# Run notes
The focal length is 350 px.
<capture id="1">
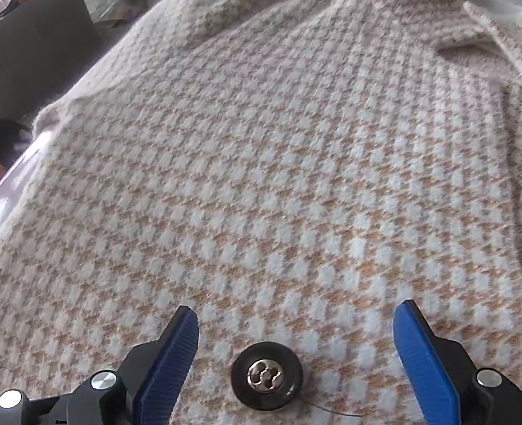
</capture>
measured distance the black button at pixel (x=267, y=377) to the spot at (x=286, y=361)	0.9 centimetres
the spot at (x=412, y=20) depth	24.1 centimetres
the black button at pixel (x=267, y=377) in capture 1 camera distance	12.1 centimetres
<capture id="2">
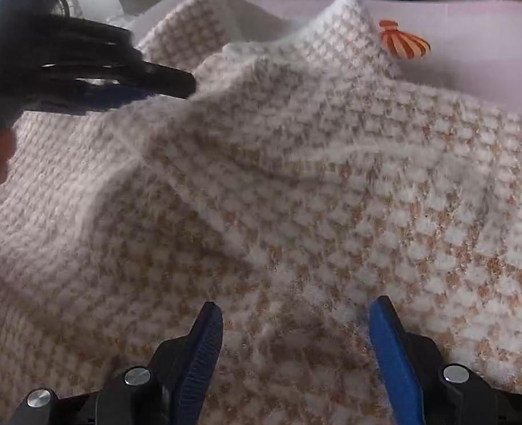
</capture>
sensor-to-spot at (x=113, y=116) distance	25.6 centimetres
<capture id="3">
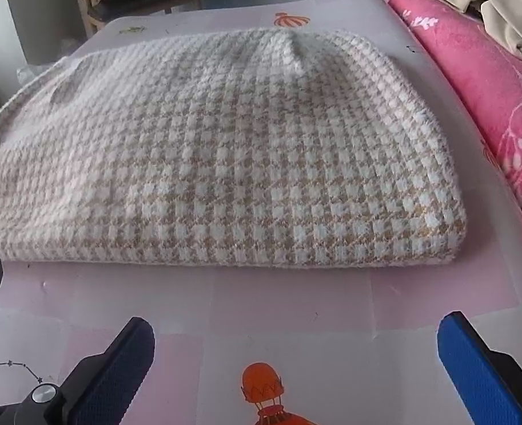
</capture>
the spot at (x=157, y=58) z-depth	31.1 centimetres
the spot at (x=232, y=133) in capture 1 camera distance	19.4 centimetres
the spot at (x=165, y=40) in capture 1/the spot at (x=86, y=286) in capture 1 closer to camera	The spot at (x=86, y=286) in capture 1
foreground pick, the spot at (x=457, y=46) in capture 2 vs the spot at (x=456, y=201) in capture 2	The spot at (x=456, y=201) in capture 2
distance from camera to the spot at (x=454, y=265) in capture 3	20.5 centimetres
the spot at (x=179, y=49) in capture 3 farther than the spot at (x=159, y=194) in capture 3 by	10.1 centimetres
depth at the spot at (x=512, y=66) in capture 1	21.5 centimetres
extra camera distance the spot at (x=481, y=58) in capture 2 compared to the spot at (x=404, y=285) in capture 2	12.3 centimetres
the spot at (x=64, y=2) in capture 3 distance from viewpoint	139.5 centimetres
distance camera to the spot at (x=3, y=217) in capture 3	25.0 centimetres
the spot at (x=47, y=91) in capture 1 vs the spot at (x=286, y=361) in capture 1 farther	The spot at (x=47, y=91) in capture 1
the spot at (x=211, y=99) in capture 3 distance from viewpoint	25.6 centimetres
